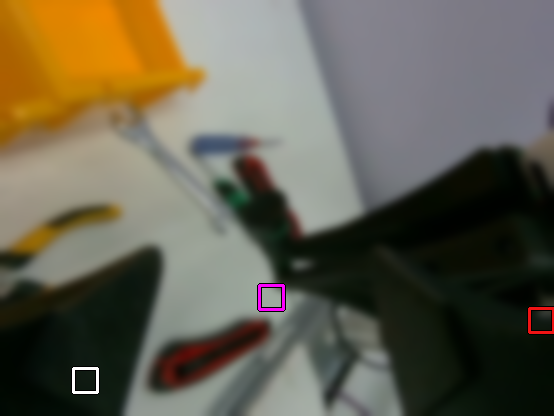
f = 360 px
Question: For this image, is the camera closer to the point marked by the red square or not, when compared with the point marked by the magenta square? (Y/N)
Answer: Y

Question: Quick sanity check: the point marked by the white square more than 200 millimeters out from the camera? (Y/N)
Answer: N

